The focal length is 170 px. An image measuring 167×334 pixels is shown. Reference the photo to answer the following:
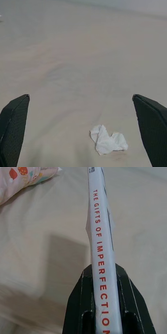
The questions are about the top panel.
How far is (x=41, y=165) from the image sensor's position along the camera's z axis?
0.285 metres

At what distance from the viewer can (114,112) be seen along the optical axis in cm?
38.1

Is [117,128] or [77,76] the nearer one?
[117,128]

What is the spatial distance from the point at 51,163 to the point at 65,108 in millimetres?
124

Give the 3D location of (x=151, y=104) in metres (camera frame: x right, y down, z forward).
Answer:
(0.035, 0.011, 0.093)

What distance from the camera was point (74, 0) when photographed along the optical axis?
87.9 centimetres

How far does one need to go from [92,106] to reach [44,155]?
14.8 cm

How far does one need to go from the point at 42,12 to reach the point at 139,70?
54.3 cm

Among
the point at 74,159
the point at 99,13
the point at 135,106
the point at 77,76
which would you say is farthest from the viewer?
the point at 99,13

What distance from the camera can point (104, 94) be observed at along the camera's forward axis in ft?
1.385

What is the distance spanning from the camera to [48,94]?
40.7 centimetres

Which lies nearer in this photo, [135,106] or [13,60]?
[135,106]

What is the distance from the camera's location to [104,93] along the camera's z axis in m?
0.425

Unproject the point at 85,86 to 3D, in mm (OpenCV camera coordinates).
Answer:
(4, 7, 439)

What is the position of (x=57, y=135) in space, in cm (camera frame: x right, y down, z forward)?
(-5.1, 10.0, 32.9)

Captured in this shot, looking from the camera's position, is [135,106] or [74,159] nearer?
[135,106]

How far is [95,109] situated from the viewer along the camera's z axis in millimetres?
385

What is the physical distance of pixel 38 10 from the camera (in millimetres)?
798

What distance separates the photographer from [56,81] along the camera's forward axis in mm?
444

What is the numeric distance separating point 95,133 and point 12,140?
0.887ft

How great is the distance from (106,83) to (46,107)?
0.559 ft

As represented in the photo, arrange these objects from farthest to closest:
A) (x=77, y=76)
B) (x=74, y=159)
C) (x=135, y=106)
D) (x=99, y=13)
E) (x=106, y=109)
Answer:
(x=99, y=13) > (x=77, y=76) > (x=106, y=109) > (x=74, y=159) > (x=135, y=106)

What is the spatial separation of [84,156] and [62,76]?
0.740 ft
